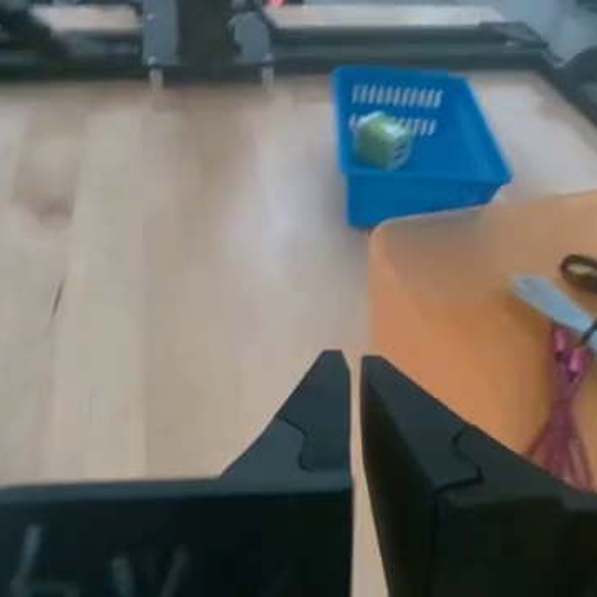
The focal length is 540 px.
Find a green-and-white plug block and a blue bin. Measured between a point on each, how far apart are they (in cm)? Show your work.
Green-and-white plug block: pixel (383, 135), depth ≈ 41.9 cm
Blue bin: pixel (383, 198), depth ≈ 36.4 cm
Difference in the image plane ≈ 5.9 cm
Depth difference = 41.9 - 36.4 = 5.5 cm
Total distance = sqrt(difference in the image plane^2 + depth difference^2) = sqrt(5.9^2 + 5.5^2) = 8.1 cm
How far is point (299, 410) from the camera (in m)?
0.078
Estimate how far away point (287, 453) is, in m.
0.066
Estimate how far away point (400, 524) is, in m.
0.075
